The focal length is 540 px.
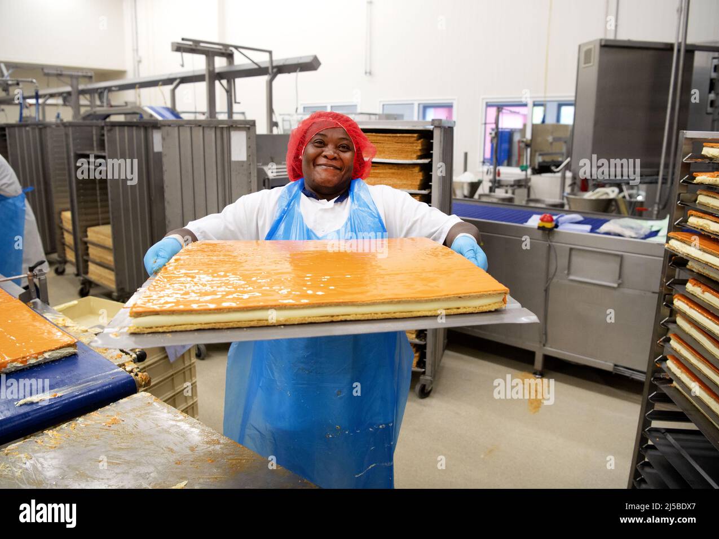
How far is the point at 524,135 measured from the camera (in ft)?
21.5

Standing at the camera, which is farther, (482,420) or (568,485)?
(482,420)

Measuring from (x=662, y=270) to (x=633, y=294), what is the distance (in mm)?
1404

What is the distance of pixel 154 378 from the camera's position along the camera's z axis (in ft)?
7.53

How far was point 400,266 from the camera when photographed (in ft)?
4.18

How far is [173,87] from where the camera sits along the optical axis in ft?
15.8

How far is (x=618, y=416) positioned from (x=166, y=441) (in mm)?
2672

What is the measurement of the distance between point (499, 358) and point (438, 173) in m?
1.56

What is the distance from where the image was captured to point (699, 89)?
3.80 metres

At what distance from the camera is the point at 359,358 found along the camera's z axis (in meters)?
1.58

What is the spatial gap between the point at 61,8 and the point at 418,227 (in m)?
11.7

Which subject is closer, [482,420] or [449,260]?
[449,260]

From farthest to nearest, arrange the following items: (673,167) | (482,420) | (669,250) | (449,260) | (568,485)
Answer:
(673,167) → (482,420) → (568,485) → (669,250) → (449,260)

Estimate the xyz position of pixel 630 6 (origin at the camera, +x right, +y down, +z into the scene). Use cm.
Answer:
(284, -276, 565)

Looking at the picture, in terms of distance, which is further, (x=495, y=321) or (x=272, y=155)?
(x=272, y=155)

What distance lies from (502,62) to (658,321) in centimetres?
565

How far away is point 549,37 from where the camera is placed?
6.22 meters

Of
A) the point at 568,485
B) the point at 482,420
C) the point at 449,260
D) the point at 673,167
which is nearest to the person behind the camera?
the point at 449,260

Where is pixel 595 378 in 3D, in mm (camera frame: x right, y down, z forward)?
(1532, 708, 3490)

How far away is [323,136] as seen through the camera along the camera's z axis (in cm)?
165

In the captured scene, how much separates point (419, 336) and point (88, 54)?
426 inches

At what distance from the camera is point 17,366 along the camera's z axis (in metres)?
1.20

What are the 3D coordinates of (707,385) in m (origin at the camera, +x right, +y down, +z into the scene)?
(0.98, 0.33, 1.52)
